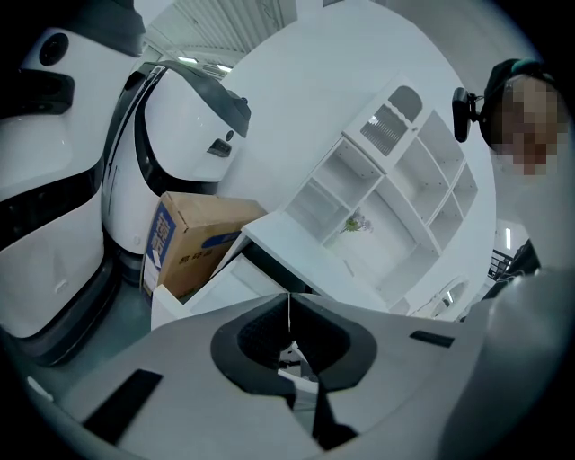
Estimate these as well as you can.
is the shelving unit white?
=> yes, it's white
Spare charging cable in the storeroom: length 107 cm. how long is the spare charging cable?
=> 107 cm
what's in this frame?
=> A tilted fisheye view past a dark gripper shows a white shelving unit, a cardboard box, some large white-and-black machines and a person at the right edge with their face blurred out.
Determine whether the spot at pixel (x=346, y=150) is located at a distance greater than 30 cm from the camera. True or false?
=> True
nearer the camera? the box near (x=194, y=242) or the spot at pixel (x=263, y=220)
=> The box near (x=194, y=242)
